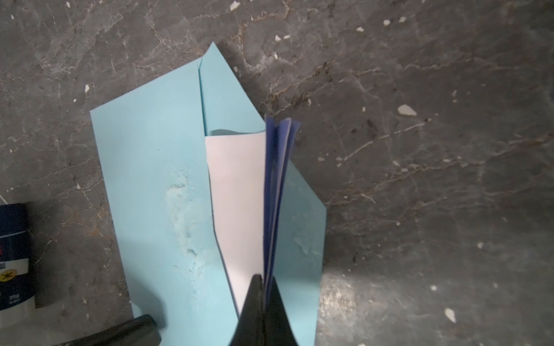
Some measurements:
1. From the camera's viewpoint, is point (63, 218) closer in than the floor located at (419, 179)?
nope
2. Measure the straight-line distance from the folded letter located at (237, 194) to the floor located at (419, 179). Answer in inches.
4.1
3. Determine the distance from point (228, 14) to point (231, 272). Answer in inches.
6.3
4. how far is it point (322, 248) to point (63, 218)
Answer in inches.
8.8
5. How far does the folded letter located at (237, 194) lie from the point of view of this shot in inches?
5.0
